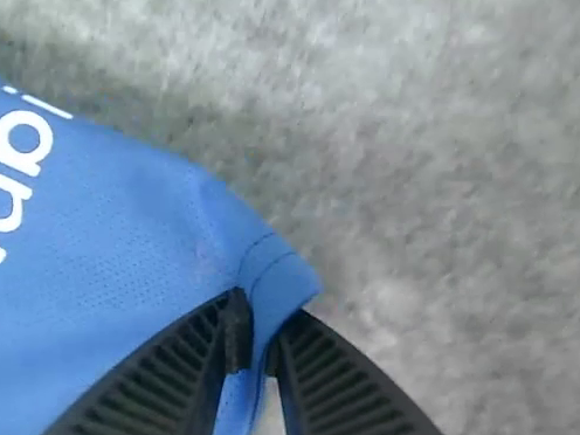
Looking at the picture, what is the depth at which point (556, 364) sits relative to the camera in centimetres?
18.1

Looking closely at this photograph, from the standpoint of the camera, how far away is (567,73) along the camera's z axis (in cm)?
16.1

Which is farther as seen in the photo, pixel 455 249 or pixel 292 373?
pixel 455 249

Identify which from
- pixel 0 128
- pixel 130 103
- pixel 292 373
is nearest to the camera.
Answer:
pixel 292 373

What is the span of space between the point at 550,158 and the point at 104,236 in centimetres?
13.6

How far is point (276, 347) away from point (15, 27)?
11.4cm

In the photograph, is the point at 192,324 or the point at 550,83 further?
the point at 550,83

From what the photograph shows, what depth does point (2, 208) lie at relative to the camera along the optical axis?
14.0 cm

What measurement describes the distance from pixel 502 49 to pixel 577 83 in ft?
0.09

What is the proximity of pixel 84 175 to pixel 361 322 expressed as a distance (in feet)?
0.32

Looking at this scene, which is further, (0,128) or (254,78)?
(254,78)

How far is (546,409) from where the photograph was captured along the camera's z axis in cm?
18.5

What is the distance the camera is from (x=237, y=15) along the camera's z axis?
0.499 ft

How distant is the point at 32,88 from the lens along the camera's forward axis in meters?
0.15

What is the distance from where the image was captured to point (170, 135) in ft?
0.52

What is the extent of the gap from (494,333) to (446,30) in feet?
0.33

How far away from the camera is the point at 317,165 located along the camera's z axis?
163mm

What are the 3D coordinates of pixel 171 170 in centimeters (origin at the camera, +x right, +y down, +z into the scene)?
(-3.1, -1.2, 13.8)

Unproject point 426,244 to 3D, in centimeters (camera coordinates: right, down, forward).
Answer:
(4.4, 0.9, 17.0)

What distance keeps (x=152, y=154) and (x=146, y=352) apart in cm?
5.5

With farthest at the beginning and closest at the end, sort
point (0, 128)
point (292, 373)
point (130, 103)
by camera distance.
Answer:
point (130, 103) → point (0, 128) → point (292, 373)

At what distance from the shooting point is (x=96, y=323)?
147 mm

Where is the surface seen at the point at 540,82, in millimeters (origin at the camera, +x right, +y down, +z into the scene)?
(77, -41, 162)
